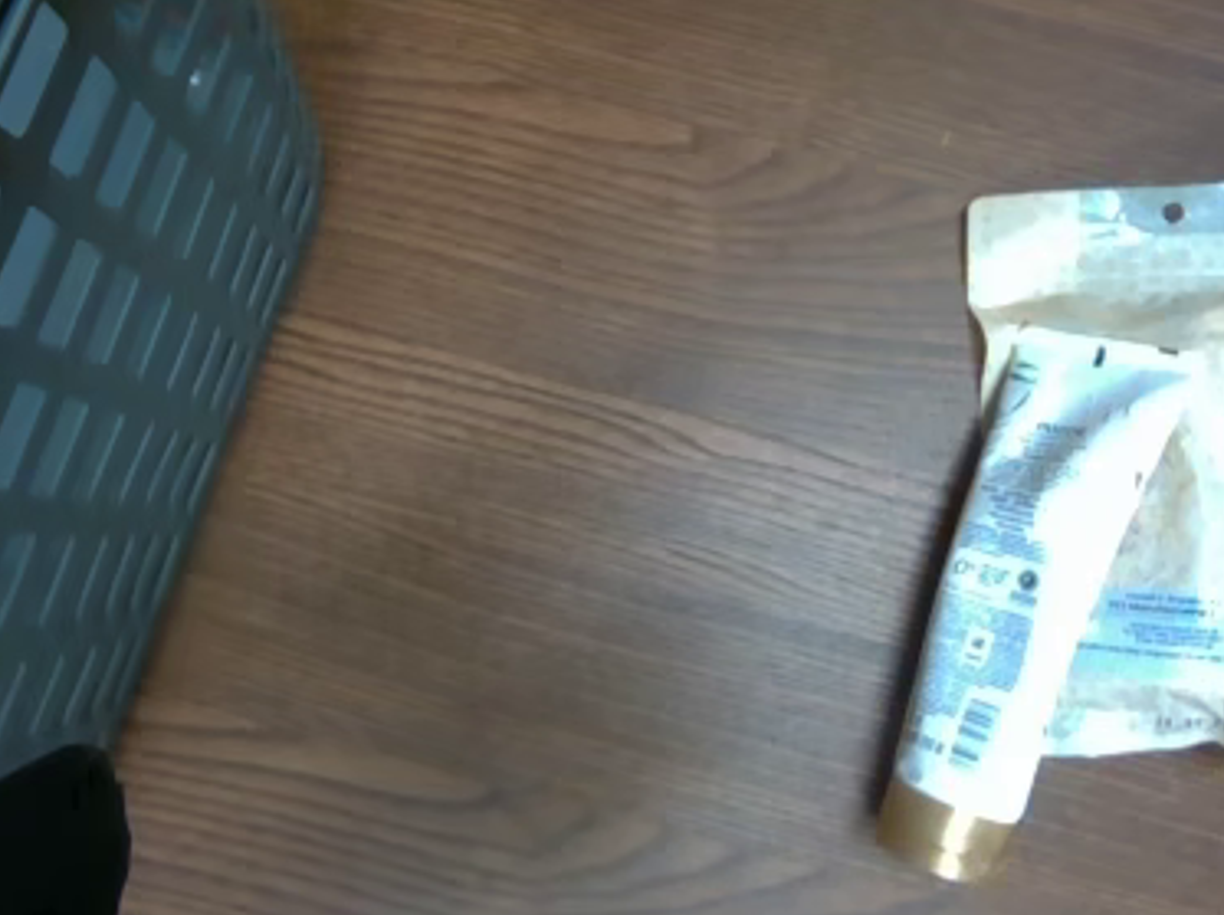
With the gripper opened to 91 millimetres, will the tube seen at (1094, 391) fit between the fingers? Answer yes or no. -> yes
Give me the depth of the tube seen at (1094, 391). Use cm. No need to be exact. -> 42 centimetres
